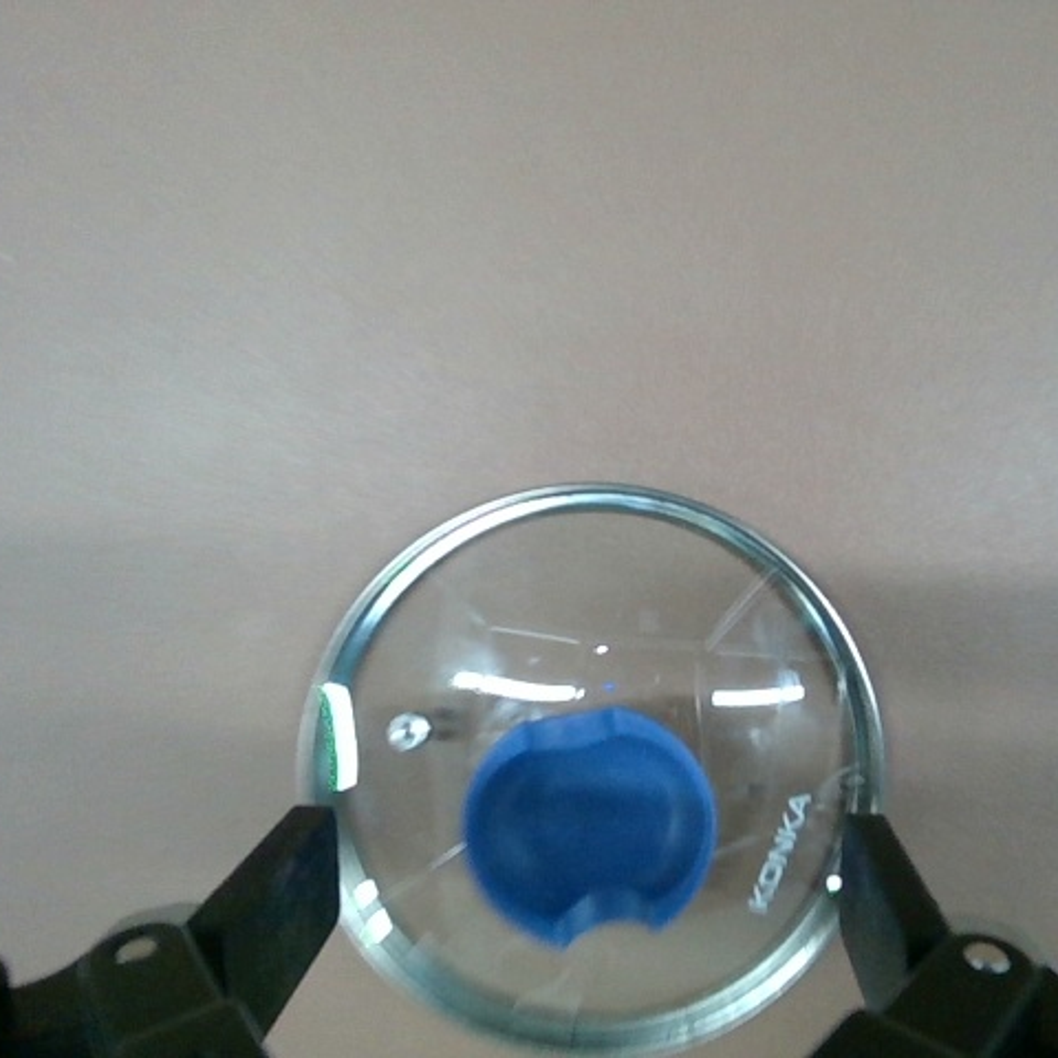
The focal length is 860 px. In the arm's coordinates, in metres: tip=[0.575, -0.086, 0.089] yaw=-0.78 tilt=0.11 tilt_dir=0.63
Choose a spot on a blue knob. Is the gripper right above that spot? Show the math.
Blue knob: pixel (591, 829)
Where the gripper would land: (599, 792)
Offset right in the picture ~ -0.002 m
Offset up in the picture ~ -0.009 m
Picture right, in the arm's axes = (cos(yaw), sin(yaw)) = (cos(-0.78), sin(-0.78)) = (0.711, -0.703)
Picture up, in the arm's axes = (-sin(yaw), cos(yaw)) = (0.703, 0.711)
Move = offset right * picture right + offset up * picture up = -0.002 * (0.711, -0.703) + (-0.009) * (0.703, 0.711) = (-0.008, -0.005) m
Target = tip + move = (0.575, -0.086) + (-0.008, -0.005) = (0.567, -0.091) m
Length of the move = sqrt((-0.008)**2 + (-0.005)**2) = 0.009 m
Lined up (within 0.02 m)? 0.009 < 0.02, so yes
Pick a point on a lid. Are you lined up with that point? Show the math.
Lid: pixel (596, 662)
Where the gripper would land: (599, 792)
Offset right in the picture ~ -0.002 m
Offset up in the picture ~ 0.026 m
Picture right, in the arm's axes = (cos(yaw), sin(yaw)) = (cos(-0.78), sin(-0.78)) = (0.711, -0.703)
Picture up, in the arm's axes = (-sin(yaw), cos(yaw)) = (0.703, 0.711)
Move = offset right * picture right + offset up * picture up = -0.002 * (0.711, -0.703) + 0.026 * (0.703, 0.711) = (0.017, 0.020) m
Target = tip + move = (0.575, -0.086) + (0.017, 0.020) = (0.592, -0.066) m
Length of the move = sqrt(0.017**2 + 0.020**2) = 0.026 m
Lined up (within 0.02 m)? 0.026 >= 0.02, so no
